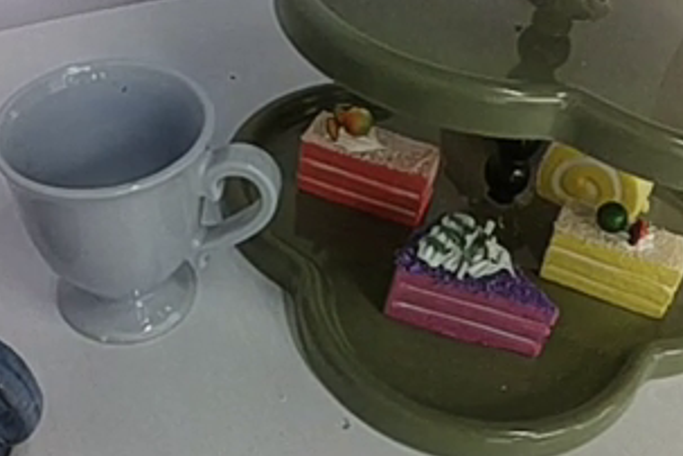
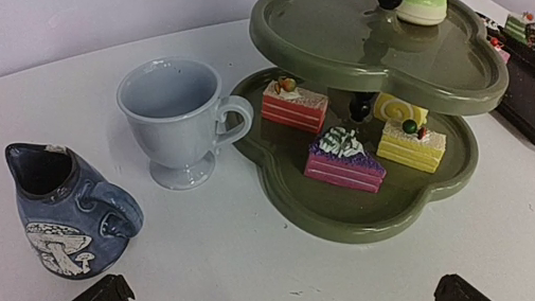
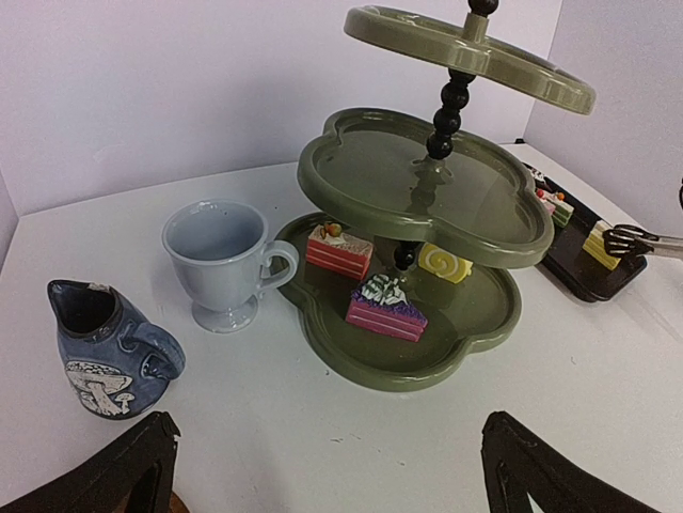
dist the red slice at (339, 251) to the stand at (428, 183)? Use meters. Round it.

0.12

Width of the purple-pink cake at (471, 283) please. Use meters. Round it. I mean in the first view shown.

0.07

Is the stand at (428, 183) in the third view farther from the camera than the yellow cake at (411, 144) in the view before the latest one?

No

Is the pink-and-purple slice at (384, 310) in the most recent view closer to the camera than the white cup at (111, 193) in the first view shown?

No

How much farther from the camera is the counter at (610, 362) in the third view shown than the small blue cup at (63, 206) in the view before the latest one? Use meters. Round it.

0.11

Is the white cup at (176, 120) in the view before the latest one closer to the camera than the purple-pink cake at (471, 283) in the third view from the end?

Yes

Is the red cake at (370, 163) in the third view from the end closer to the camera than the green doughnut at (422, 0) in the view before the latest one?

No

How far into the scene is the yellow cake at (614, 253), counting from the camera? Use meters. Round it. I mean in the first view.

0.34

